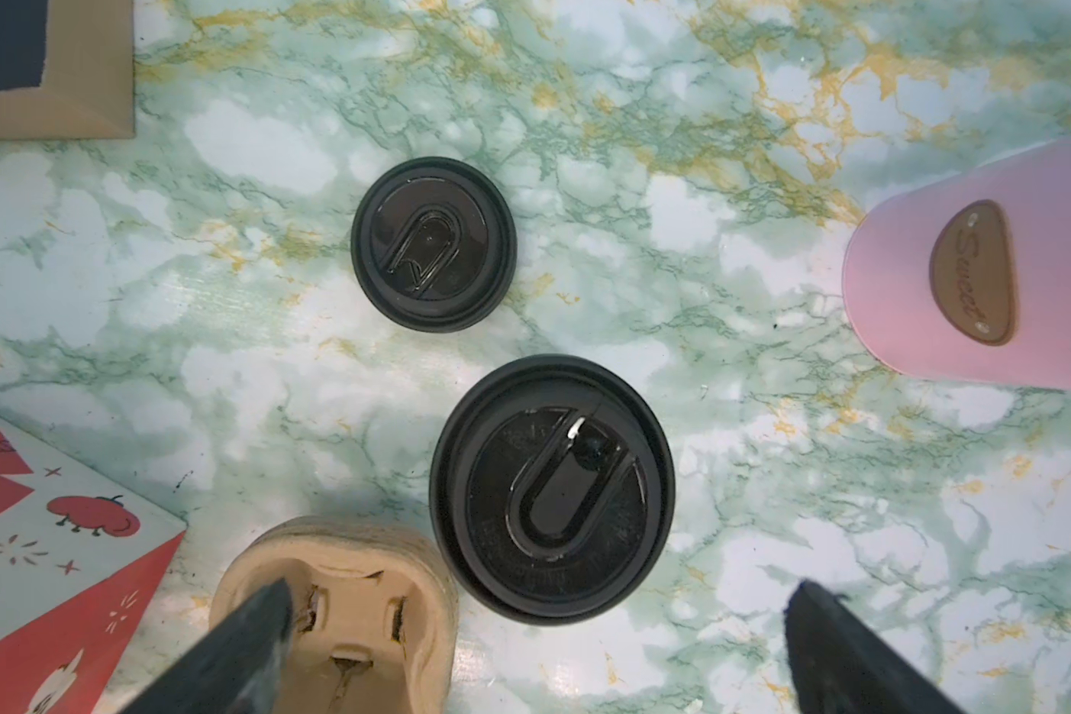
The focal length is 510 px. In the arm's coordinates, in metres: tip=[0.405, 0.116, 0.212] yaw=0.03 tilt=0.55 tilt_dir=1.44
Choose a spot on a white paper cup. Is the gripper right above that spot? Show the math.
White paper cup: at (550, 487)
Spot straight below the gripper: (504, 505)
Gap right in the picture ≈ 0.015 m
Gap up in the picture ≈ 0.006 m
Picture right, in the arm's axes = (cos(yaw), sin(yaw)) = (cos(0.03), sin(0.03)) = (1.000, 0.030)
Picture up, in the arm's axes = (-sin(yaw), cos(yaw)) = (-0.030, 1.000)
Move = gap right · picture right + gap up · picture up = 0.015 · (1.000, 0.030) + 0.006 · (-0.030, 1.000) = (0.015, 0.006) m
Target = tip + move = (0.405, 0.116) + (0.015, 0.006) = (0.420, 0.122) m
Distance to move = √(0.015² + 0.006²) = 0.016 m
Lined up (within 0.02 m)? 0.016 < 0.02, so yes
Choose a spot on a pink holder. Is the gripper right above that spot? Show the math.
Pink holder: at (1030, 273)
Spot straight below the gripper: (504, 505)
Gap right in the picture ≈ 0.205 m
Gap up in the picture ≈ 0.078 m
Picture right, in the arm's axes = (cos(yaw), sin(yaw)) = (cos(0.03), sin(0.03)) = (1.000, 0.030)
Picture up, in the arm's axes = (-sin(yaw), cos(yaw)) = (-0.030, 1.000)
Move = gap right · picture right + gap up · picture up = 0.205 · (1.000, 0.030) + 0.078 · (-0.030, 1.000) = (0.203, 0.084) m
Target = tip + move = (0.405, 0.116) + (0.203, 0.084) = (0.608, 0.200) m
Distance to move = √(0.203² + 0.084²) = 0.220 m
Lined up (within 0.02 m)? 0.220 ≥ 0.02, so no
